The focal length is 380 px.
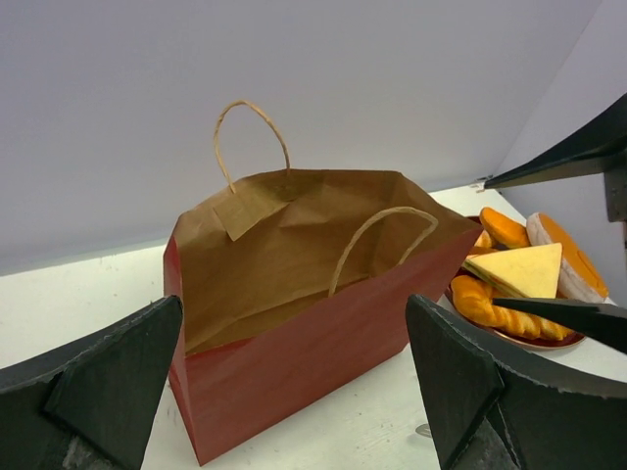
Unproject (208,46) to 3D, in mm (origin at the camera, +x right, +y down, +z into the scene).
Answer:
(-138, -238, 469)

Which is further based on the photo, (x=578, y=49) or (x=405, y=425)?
(x=578, y=49)

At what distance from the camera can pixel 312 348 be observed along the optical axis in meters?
0.368

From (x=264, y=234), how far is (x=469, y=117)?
21.53 inches

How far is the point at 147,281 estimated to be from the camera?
59.0 cm

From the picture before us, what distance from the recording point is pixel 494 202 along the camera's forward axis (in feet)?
2.948

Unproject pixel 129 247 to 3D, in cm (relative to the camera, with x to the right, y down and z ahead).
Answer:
(-31.7, 1.5, 63.3)

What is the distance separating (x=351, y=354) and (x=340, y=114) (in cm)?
39.0

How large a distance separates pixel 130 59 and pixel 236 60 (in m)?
0.127

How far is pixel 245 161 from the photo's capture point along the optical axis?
622 mm

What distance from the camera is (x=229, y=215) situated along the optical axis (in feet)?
1.304

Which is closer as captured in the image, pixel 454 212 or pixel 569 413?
pixel 569 413

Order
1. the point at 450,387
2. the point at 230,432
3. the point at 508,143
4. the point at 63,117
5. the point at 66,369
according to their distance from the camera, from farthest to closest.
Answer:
the point at 508,143 → the point at 63,117 → the point at 230,432 → the point at 450,387 → the point at 66,369

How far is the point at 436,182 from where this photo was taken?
35.55 inches

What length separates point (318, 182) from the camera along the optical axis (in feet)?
1.493

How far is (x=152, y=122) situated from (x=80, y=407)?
49.9 cm

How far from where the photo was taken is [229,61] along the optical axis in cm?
49.4
